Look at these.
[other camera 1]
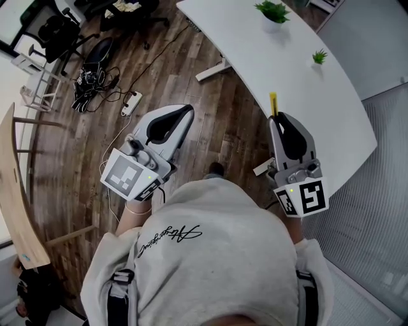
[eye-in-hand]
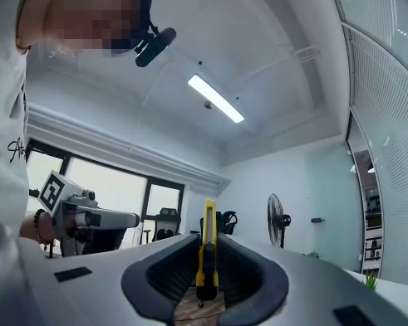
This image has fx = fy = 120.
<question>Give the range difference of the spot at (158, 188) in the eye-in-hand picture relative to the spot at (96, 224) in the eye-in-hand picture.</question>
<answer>2.65 meters</answer>
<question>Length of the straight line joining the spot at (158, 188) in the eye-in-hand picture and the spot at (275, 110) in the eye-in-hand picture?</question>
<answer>3.33 meters</answer>
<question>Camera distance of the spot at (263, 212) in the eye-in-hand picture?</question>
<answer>2.37 meters</answer>
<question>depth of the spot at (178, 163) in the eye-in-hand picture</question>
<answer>2.51 meters</answer>
